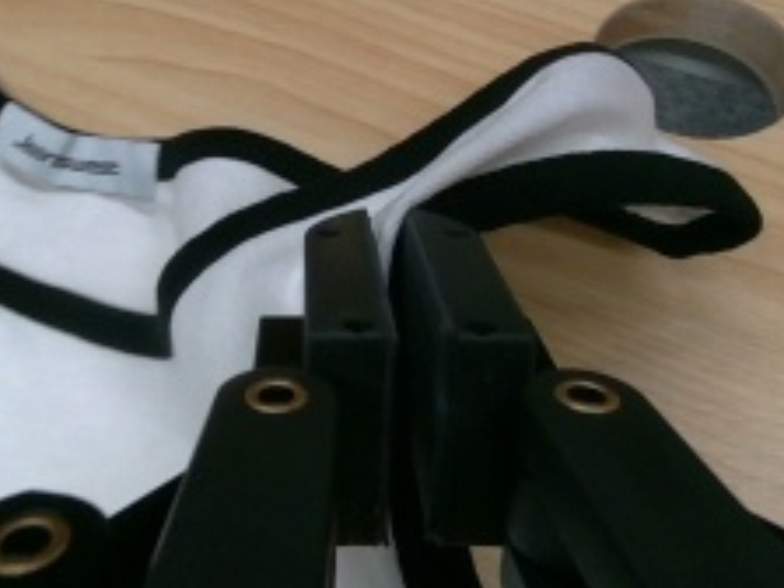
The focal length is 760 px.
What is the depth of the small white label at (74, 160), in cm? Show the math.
Actual size ≈ 1.5 cm
Edges: (66, 191), (81, 134)
Apparent size = √((81 - 66)² + (191 - 134)²) = 59 px
Distance from the camera = focal length × actual size / apparent size = 760 × 1.5 / 59 = 19.3 cm
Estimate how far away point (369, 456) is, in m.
0.076
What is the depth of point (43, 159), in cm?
19.5
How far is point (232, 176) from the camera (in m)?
0.180
